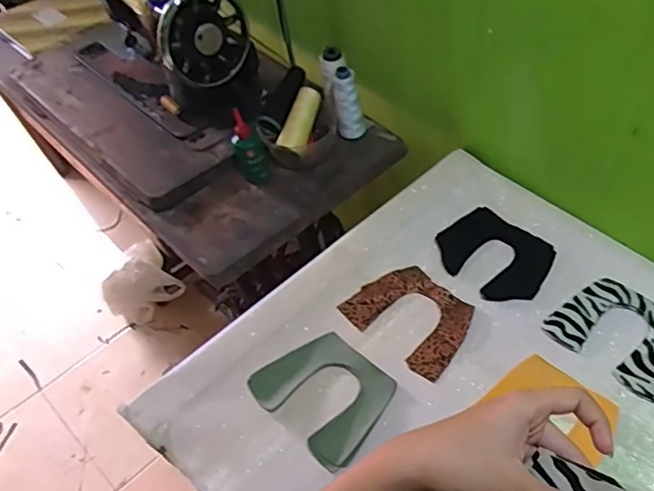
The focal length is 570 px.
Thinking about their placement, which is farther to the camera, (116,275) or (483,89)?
(116,275)

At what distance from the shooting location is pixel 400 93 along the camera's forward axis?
3.283ft

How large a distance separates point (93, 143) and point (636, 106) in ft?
2.749

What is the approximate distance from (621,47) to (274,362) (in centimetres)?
54.3

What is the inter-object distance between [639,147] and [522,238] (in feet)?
0.633

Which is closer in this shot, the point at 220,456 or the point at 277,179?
the point at 220,456

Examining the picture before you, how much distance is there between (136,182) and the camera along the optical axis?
0.972 metres

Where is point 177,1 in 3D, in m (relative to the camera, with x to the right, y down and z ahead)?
(-0.191, -0.323, 0.869)

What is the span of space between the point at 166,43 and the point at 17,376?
50.44 inches

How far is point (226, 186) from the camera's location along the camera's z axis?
967mm

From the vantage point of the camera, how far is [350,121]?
0.971 m

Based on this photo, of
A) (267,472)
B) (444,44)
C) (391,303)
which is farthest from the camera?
(444,44)

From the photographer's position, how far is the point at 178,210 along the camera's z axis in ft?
3.074

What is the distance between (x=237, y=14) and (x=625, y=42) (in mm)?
568

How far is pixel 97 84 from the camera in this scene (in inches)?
46.83

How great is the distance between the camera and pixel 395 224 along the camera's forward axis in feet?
2.689

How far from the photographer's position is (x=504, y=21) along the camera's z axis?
0.734 meters

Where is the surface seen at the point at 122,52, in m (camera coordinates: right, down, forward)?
(-0.368, -0.351, 1.208)

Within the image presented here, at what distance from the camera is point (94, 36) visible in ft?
4.112

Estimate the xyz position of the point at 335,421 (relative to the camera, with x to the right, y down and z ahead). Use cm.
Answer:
(1.2, 20.7, 65.2)

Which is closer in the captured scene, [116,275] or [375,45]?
[375,45]

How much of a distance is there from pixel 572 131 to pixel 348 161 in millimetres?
344

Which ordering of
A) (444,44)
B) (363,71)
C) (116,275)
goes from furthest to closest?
1. (116,275)
2. (363,71)
3. (444,44)
